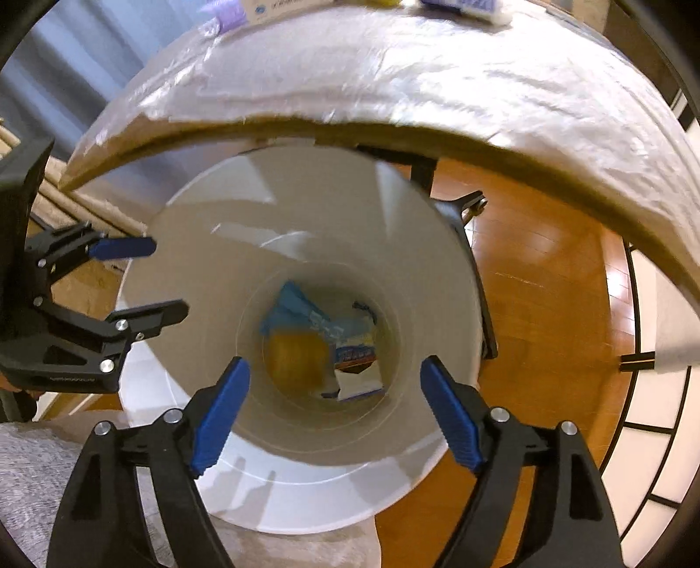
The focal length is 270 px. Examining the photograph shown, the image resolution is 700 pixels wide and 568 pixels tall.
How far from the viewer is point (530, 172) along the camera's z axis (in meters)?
0.062

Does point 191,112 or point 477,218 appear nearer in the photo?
point 191,112

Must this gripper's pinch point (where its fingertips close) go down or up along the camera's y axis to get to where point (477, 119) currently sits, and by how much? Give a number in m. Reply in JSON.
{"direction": "up", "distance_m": 0.093}

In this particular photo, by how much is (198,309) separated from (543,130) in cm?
29.4

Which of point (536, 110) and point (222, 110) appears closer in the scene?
point (536, 110)

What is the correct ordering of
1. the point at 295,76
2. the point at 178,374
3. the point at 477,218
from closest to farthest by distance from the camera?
the point at 295,76, the point at 178,374, the point at 477,218

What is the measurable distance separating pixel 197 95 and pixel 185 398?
23.3cm

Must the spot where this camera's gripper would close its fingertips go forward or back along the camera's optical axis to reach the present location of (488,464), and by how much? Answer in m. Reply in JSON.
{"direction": "back", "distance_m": 0.075}

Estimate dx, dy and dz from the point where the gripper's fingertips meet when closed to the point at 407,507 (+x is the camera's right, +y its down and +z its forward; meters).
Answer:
(0.225, 0.658, 0.546)

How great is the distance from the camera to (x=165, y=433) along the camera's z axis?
0.063m

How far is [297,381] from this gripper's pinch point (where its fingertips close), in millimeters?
192

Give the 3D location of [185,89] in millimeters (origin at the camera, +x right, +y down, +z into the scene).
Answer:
(-95, -129, 111)

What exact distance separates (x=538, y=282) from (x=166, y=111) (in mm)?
1101

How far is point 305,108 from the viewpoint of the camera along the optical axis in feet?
0.276

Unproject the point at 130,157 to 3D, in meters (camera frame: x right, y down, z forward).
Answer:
(-0.130, -0.087, 0.115)

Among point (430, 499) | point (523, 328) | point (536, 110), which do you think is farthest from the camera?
point (523, 328)

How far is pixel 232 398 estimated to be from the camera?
0.094m

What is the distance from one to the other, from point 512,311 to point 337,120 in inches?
37.38

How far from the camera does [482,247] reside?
88.8 centimetres

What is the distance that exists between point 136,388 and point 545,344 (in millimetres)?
1067

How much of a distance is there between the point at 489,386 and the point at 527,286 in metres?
0.386

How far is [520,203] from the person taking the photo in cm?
91.4

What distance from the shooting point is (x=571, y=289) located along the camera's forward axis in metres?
0.775

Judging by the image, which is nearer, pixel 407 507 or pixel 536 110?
pixel 536 110

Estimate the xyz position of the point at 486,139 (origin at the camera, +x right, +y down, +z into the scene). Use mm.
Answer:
(45, -48, 64)

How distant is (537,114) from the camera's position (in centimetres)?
6.0

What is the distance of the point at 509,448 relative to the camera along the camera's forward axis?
5.7 centimetres
